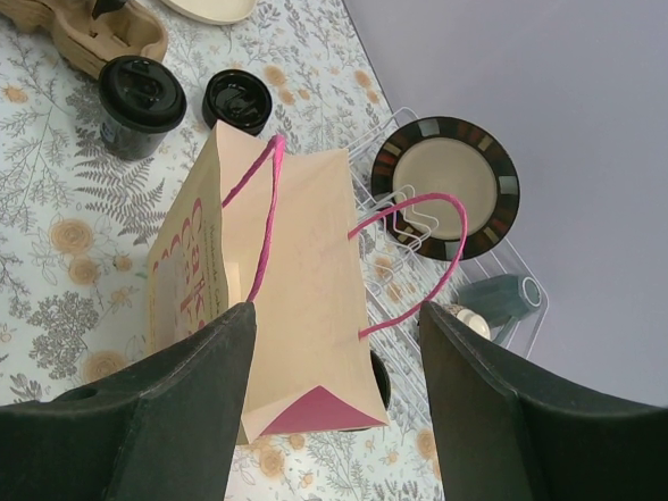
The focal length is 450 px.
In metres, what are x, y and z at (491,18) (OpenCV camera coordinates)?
(0.257, -0.379, 0.723)

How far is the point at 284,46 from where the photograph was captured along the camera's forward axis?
76.8 centimetres

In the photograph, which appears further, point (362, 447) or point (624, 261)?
point (624, 261)

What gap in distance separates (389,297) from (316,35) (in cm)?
50.2

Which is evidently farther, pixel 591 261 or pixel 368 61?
pixel 368 61

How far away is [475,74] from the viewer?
0.760m

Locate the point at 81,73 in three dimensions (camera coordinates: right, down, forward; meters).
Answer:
(-0.309, -0.217, 0.546)

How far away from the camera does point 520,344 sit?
730mm

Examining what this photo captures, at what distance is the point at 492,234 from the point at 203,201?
0.466 metres

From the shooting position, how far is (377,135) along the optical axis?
2.646 feet

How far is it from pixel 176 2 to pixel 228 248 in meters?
0.552

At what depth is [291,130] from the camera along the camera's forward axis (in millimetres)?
704

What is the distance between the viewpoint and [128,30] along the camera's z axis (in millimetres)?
545

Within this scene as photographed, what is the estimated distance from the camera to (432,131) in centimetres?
62.8

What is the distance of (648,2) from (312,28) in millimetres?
524

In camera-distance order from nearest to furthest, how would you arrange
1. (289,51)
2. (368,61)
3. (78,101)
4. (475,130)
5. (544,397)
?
1. (544,397)
2. (78,101)
3. (475,130)
4. (289,51)
5. (368,61)

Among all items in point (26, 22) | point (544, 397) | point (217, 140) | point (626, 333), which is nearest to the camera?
point (544, 397)

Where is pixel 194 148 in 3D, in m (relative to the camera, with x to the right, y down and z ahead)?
(-0.185, -0.136, 0.597)

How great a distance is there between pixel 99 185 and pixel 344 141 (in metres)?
0.398

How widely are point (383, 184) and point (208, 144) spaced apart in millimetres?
423

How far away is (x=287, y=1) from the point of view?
0.816 metres

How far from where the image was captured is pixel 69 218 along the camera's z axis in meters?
0.480

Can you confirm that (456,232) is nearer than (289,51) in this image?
Yes
